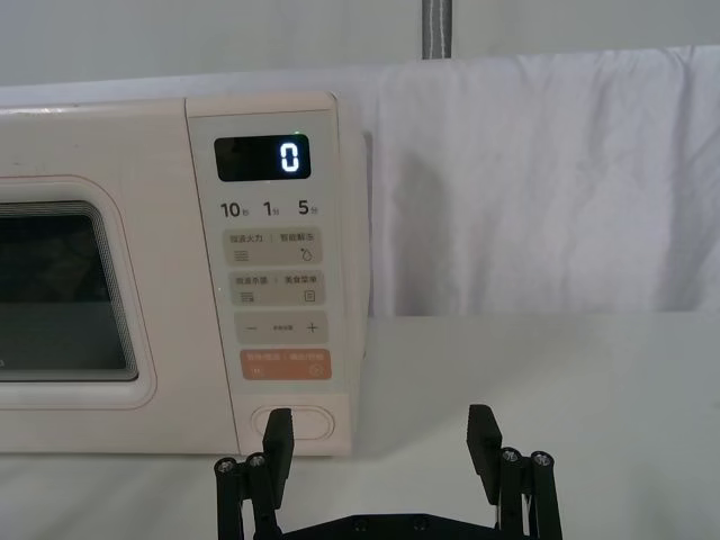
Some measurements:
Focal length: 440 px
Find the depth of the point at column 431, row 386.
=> 412 millimeters
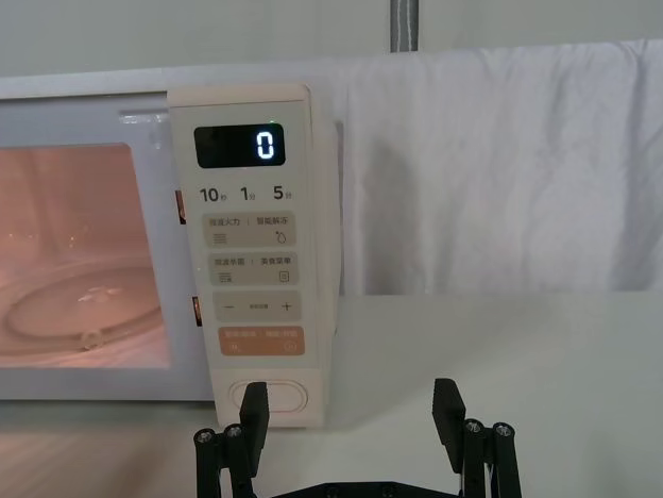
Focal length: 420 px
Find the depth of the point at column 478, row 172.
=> 581 millimeters
